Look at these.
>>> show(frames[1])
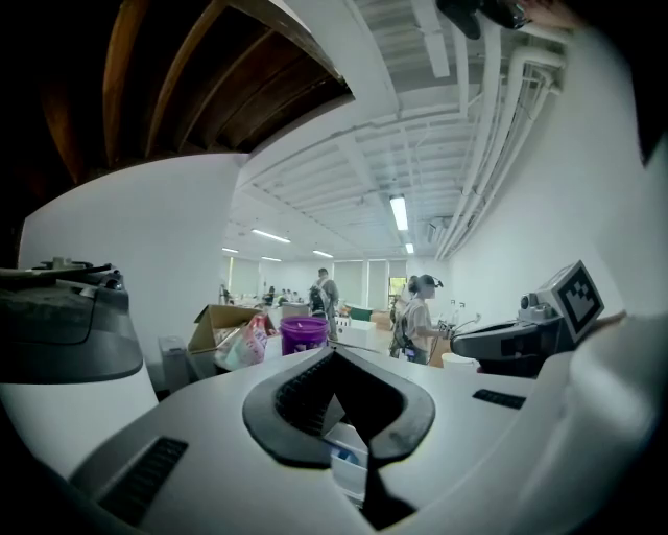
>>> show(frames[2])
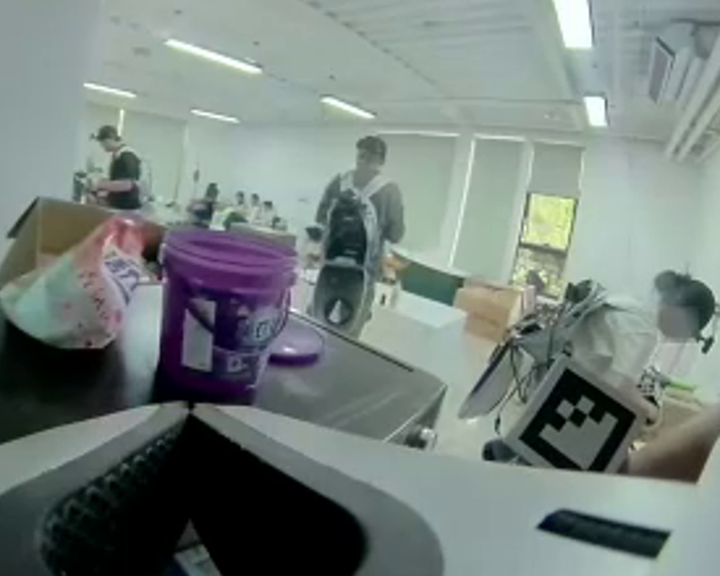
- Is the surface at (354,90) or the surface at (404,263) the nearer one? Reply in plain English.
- From the camera's viewpoint, the closer of the surface at (354,90) and the surface at (404,263) is the surface at (354,90).
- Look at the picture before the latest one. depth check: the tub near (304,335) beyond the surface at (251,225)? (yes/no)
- no
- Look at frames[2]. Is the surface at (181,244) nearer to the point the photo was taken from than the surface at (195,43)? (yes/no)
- yes
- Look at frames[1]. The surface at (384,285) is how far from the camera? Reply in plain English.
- Measured from the camera, the surface at (384,285) is 5.11 meters away.
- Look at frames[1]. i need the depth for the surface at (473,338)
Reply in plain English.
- From where the picture was taken, the surface at (473,338) is about 0.14 meters away.
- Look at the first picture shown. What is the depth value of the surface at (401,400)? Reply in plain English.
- Measured from the camera, the surface at (401,400) is 0.05 meters away.
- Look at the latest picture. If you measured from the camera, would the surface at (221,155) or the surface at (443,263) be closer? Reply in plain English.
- Of the surface at (221,155) and the surface at (443,263), the shallower in depth is the surface at (221,155).
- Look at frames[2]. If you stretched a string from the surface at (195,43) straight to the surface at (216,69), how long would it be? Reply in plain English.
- A string stretched from the surface at (195,43) to the surface at (216,69) would measure 0.84 meters.
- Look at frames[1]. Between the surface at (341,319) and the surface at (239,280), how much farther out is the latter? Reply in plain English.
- The depth gap between the surface at (341,319) and the farther surface at (239,280) is 1.23 meters.
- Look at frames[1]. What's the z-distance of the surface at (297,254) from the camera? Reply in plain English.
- As far as I can tell, the surface at (297,254) is 4.91 meters from the camera.
